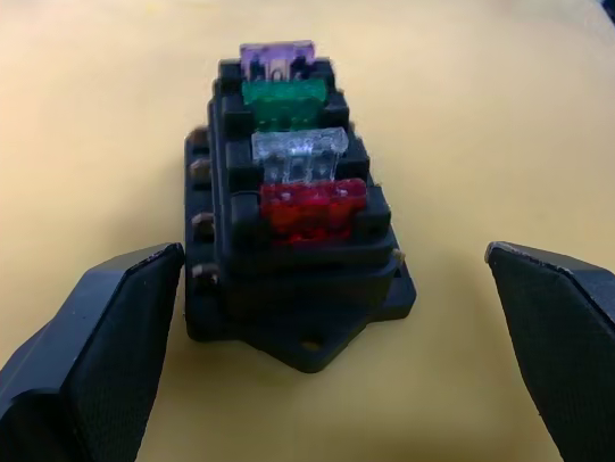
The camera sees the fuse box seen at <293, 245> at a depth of 8.9 centimetres.
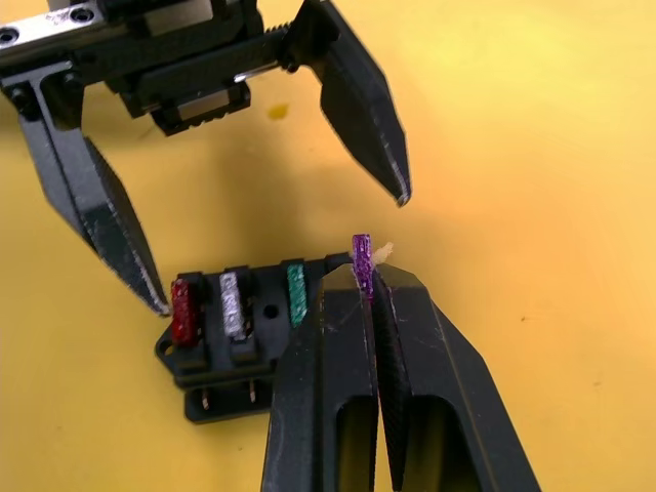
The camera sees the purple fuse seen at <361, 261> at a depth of 9.3 centimetres.
